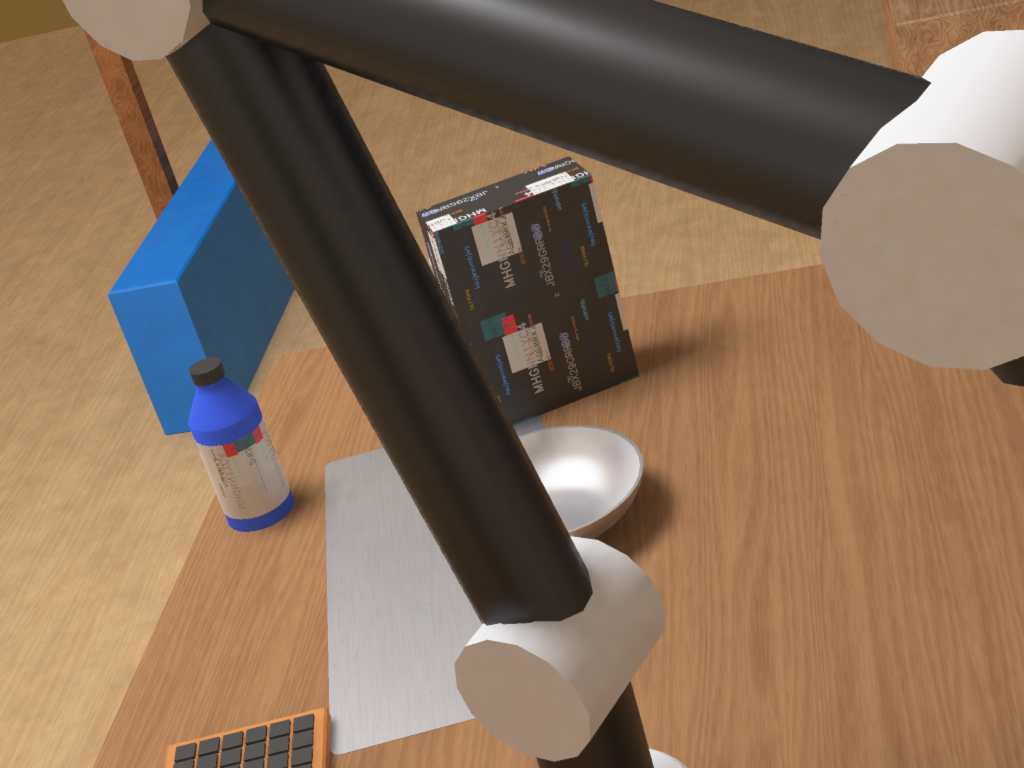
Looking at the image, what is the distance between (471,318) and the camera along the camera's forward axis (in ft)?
5.016

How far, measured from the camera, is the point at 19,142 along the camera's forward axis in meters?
4.987

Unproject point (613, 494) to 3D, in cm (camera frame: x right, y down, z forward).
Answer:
(8.9, 9.7, 143.2)

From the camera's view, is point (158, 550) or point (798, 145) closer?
point (798, 145)

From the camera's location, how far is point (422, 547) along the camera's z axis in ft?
4.755

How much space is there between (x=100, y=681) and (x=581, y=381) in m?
1.206

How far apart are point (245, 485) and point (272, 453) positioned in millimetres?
40

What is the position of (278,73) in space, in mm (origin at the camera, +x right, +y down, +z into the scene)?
(-121, -161, 842)

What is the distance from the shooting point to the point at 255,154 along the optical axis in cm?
85.4

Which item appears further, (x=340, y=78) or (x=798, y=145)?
(x=340, y=78)

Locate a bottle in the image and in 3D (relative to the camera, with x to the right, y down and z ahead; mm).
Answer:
(237, 450), at (-253, 61, 1499)

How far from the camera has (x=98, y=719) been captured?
2.390 meters

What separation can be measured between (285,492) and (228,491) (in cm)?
5.7

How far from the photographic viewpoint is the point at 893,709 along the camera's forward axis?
44.75 inches

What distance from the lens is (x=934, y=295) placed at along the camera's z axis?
1.953ft

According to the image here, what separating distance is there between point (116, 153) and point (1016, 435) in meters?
3.705

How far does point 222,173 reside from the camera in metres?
3.349

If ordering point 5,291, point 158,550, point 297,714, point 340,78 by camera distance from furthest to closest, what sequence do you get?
point 340,78 > point 5,291 > point 158,550 > point 297,714
